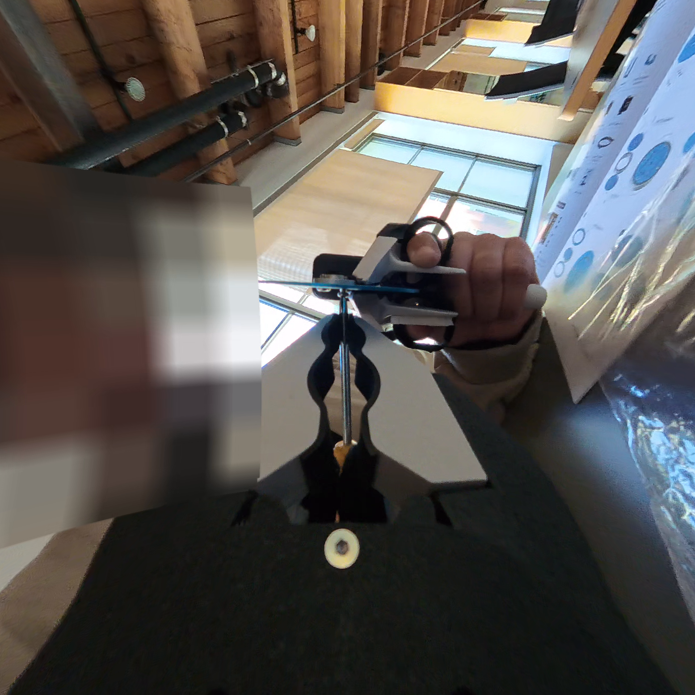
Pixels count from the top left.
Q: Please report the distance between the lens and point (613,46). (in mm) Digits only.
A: 635
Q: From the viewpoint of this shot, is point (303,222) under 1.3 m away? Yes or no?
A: No
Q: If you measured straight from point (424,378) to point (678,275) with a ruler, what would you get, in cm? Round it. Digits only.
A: 15
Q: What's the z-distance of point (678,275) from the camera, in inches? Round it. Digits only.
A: 6
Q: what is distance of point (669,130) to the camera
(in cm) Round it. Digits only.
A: 20
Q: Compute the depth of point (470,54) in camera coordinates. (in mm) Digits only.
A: 4542
